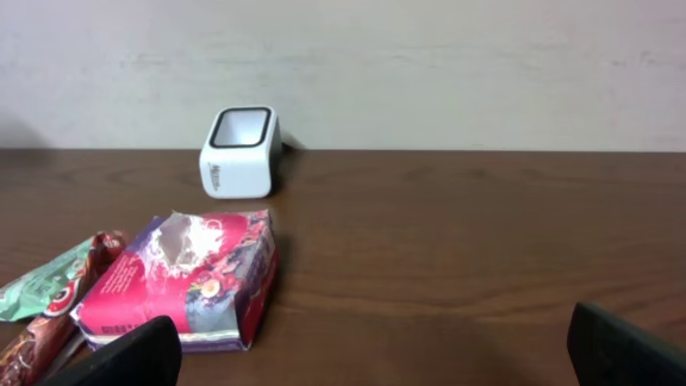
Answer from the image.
> how far up or down should you move the gripper, in its own frame, to line up on the red wrapper seen at (18, 367) in cm? Roughly is fine. Positive means up.
-14
> how much further does the gripper need to advance to be level with the red wrapper seen at (18, 367)
(Unit: cm) Roughly is fine.
12
> Should the jaws be shifted right to match up with the red wrapper seen at (18, 367)? Yes or no?
No.
